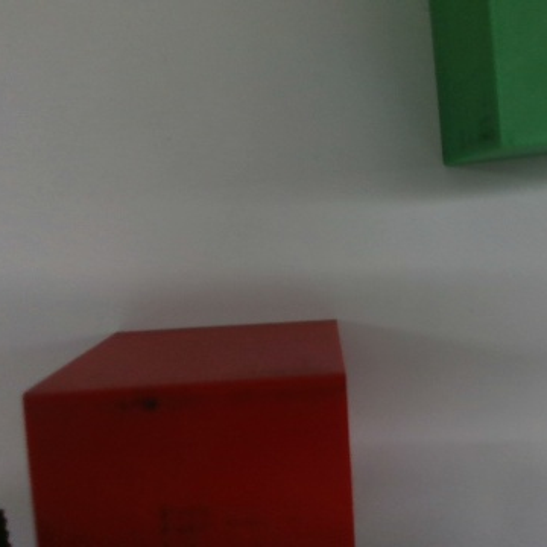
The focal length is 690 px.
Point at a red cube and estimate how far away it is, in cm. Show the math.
Location: (193, 432)
Edges: (27, 451), (349, 432)
Size in pixels = √((349 - 27)² + (451 - 432)²) = 323 px
Real size ≈ 5.2 cm
Depth = focal length · real size / size in pixels = 690 · 5.2 / 323 = 11.1 cm
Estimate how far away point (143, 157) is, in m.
0.160
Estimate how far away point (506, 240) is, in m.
0.162
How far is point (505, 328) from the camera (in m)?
0.165
